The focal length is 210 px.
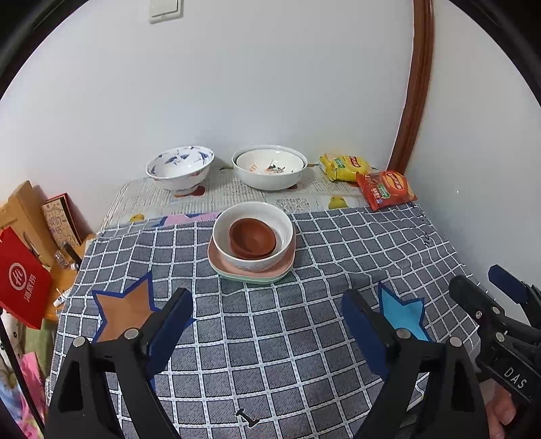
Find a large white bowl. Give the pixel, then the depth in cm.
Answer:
[269,165], 58.4 cm

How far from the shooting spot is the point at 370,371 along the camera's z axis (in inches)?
8.86

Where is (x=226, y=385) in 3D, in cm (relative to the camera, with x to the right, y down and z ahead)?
(-5.2, 19.1, 21.0)

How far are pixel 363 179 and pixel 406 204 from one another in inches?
6.65

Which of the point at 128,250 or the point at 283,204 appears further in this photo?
the point at 283,204

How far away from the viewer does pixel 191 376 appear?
0.213m

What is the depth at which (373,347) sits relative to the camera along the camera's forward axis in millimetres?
70

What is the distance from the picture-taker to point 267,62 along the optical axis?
0.415 metres

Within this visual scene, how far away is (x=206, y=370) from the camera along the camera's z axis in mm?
221

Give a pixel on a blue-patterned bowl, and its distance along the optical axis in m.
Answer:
(180, 169), 0.533 m

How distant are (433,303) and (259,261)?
349 mm

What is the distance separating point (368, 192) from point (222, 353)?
0.483 meters

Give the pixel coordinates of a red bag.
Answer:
[20, 280]

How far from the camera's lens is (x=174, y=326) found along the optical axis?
0.277 ft

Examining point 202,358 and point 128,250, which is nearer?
point 202,358

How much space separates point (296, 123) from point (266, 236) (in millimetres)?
418

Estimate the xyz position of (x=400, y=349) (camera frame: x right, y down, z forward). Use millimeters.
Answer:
(52, 44, 60)

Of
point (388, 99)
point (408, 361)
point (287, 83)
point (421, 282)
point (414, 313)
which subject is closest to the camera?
point (408, 361)

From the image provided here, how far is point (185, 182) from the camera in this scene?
0.436 metres

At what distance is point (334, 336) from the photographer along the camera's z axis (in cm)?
26.6
